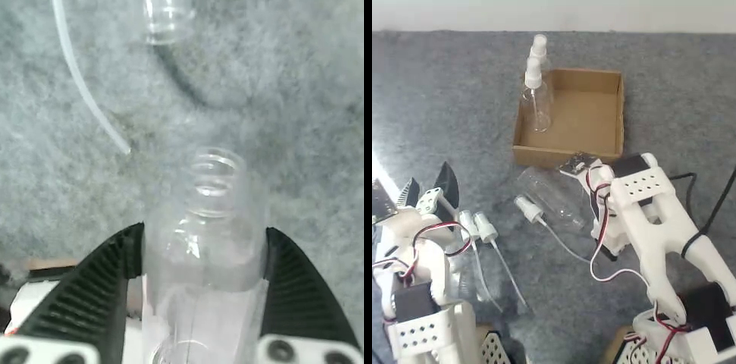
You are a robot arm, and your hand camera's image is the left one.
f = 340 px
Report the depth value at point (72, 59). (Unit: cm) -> 12.9
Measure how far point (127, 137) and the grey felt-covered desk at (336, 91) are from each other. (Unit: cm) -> 8.4
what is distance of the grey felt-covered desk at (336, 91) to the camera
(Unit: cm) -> 12.5
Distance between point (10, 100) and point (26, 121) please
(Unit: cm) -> 1.0
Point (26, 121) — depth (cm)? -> 14.9
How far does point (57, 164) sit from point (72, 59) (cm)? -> 5.2
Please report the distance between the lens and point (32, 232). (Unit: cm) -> 19.3
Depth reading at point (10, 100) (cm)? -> 14.4
